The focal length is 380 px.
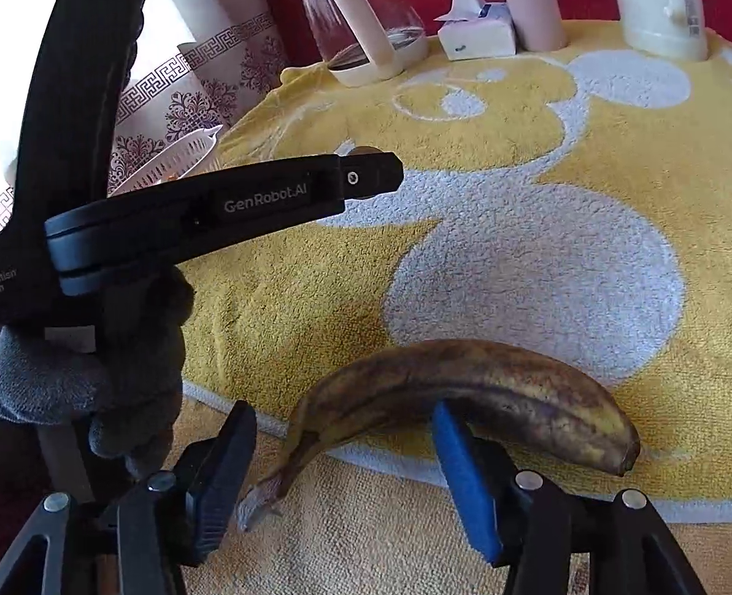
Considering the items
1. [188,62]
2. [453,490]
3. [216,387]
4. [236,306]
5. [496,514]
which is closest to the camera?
[496,514]

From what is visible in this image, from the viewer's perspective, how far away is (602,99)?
0.241 metres

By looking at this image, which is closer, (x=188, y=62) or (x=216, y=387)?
(x=216, y=387)

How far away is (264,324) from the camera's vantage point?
21.7cm

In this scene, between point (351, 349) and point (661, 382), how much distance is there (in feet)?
0.463

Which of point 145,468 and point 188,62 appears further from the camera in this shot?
point 188,62

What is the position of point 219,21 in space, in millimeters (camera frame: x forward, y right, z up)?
(667, -332, 660)

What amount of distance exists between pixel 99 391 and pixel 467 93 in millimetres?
363

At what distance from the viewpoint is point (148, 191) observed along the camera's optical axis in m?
0.072

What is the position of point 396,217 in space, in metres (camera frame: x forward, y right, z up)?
(0.240, 0.020, 0.051)

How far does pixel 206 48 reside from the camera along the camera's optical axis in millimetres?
677

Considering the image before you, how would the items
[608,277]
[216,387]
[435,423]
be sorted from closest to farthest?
[435,423], [608,277], [216,387]

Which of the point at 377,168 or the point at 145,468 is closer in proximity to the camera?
the point at 145,468

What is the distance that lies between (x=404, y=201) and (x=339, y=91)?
33.4 centimetres

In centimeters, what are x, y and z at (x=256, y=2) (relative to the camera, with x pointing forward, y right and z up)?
(77.5, -28.5, 81.9)

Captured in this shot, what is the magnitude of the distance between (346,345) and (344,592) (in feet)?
0.375

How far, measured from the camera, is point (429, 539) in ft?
0.368

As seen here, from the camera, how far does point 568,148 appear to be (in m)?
0.219

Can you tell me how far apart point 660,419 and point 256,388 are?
0.186 m

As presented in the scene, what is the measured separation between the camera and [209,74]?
71.5cm

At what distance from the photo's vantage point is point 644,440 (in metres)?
0.100

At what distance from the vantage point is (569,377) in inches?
4.16

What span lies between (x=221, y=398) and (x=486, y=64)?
42.5 centimetres
